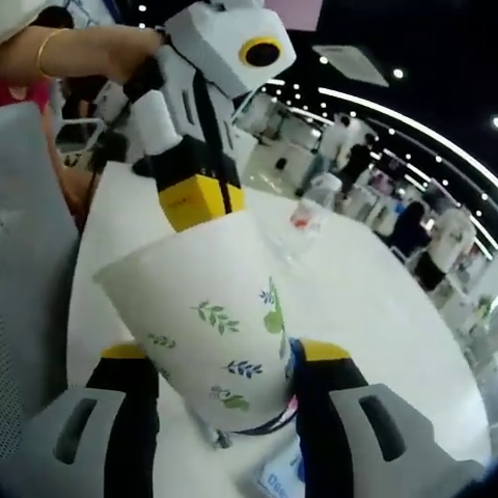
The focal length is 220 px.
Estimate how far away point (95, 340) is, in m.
0.165
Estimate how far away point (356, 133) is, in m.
2.919
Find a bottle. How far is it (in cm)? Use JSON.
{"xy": [301, 232], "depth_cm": 37.0}
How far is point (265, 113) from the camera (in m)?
4.083
